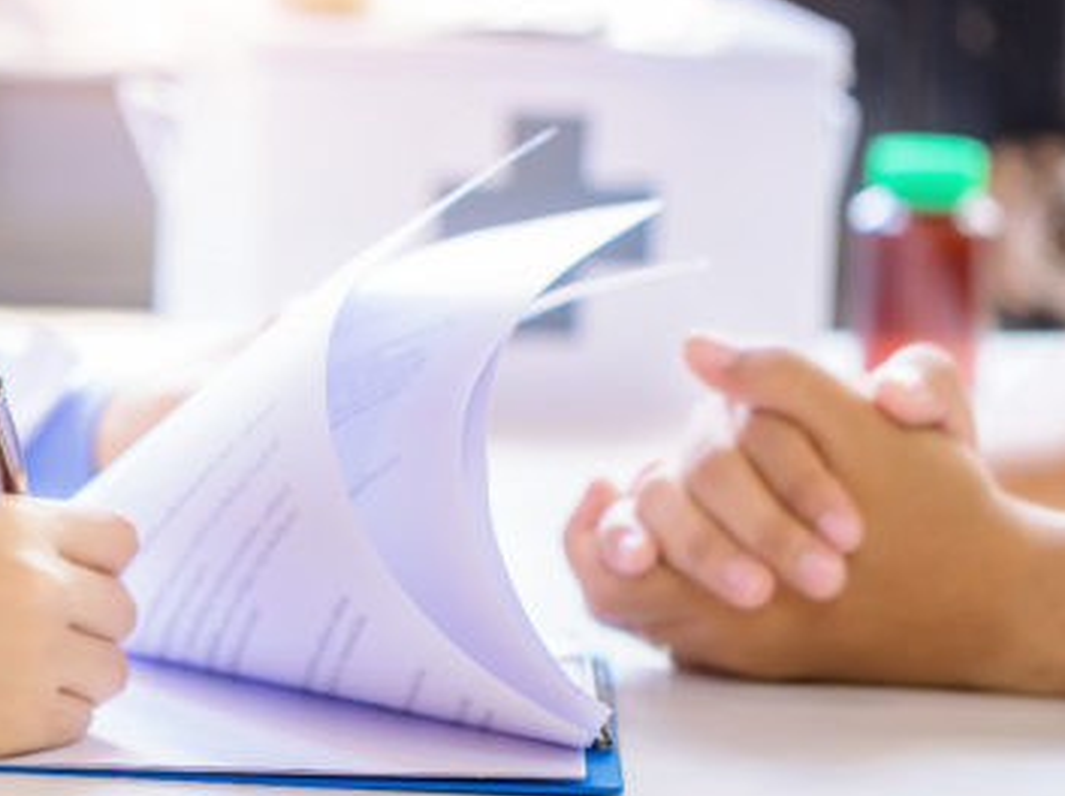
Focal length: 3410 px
* **more remote of the medicine bottle seen at [921, 245] and the blue clipboard seen at [589, 785]:** the medicine bottle
* **approx. length of the medicine bottle seen at [921, 245]:** 10.4 cm
* **lens-to-curled paper page seen at [357, 492] distance:** 109.8 cm
